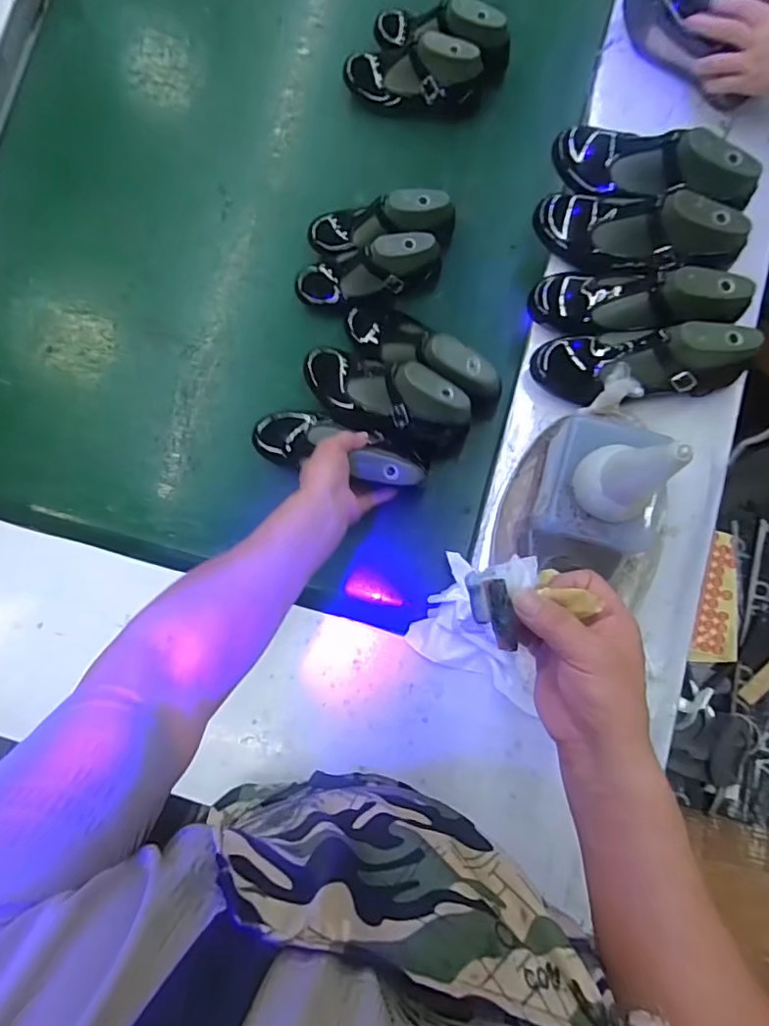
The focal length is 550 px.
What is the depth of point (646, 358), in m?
0.579
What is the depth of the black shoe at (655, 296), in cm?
60.6
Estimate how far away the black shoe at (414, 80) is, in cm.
74.9
